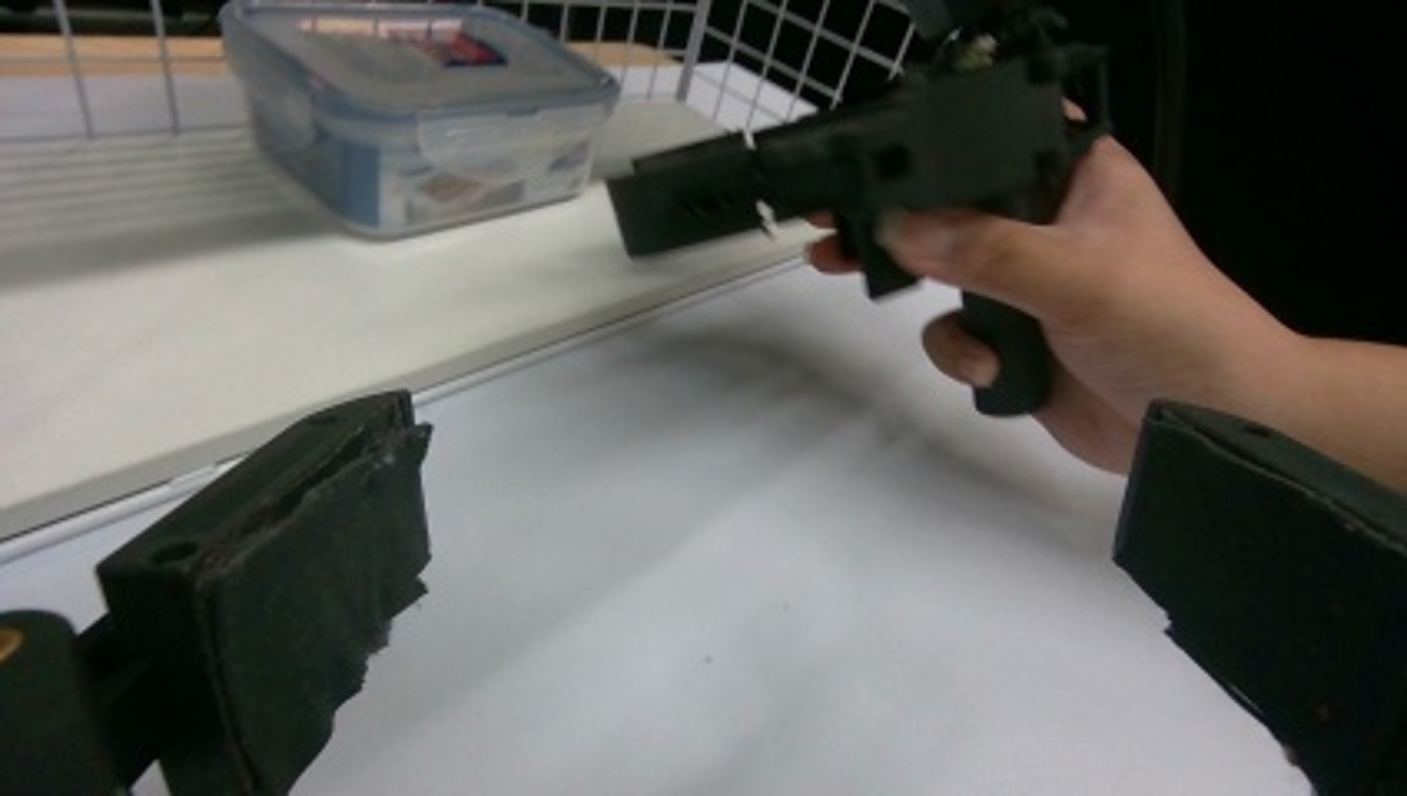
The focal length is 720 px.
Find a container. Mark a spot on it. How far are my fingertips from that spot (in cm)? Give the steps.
Where the fingertips would meet: at (765, 446), depth ≈ 11.4 cm
Container: at (413, 107), depth ≈ 22.5 cm
Ahead = object depth - fingertip depth = 22.5 - 11.4 = 11.1 cm
Right of the fingertips ≈ -10.1 cm
Down from the fingertips ≈ -9.9 cm
Total distance = √(ahead² + right² + down²) = √(11.1² + (-10.1)² + (-9.9)²) = 18.0 cm
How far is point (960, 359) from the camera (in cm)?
24.2
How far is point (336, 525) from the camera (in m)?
0.070
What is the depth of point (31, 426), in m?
0.163
